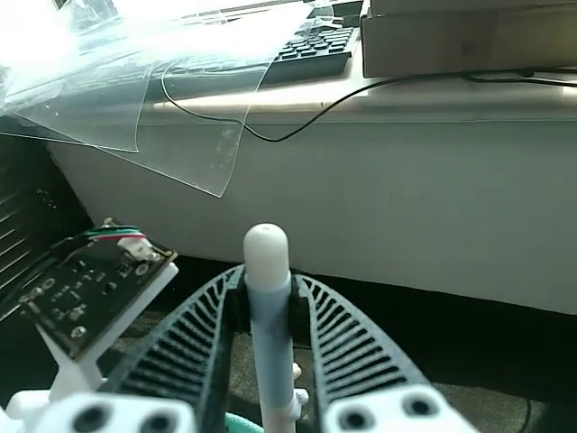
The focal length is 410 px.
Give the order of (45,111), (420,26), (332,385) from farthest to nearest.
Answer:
(45,111) → (420,26) → (332,385)

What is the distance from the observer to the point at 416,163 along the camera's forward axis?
389mm

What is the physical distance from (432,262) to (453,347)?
95 millimetres

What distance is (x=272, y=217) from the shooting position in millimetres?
514

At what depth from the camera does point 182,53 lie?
46.1 centimetres

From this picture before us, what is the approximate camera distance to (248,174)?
0.478 m

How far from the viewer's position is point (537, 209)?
380 millimetres

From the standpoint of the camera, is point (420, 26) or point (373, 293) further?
point (373, 293)

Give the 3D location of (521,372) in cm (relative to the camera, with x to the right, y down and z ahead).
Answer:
(24.0, 16.4, 41.5)

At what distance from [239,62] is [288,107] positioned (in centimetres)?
7.8

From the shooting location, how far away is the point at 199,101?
0.408 meters

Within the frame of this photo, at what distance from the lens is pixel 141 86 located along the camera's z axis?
43.2 centimetres

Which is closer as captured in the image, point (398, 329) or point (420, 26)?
point (420, 26)

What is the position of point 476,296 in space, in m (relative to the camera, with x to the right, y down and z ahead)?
(0.222, 0.099, 0.474)

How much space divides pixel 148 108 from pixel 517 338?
1.529 ft

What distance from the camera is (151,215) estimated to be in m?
0.610

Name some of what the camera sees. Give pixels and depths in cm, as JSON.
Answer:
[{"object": "keyboard", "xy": [311, 50], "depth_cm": 39.2}]

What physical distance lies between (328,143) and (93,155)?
13.91 inches
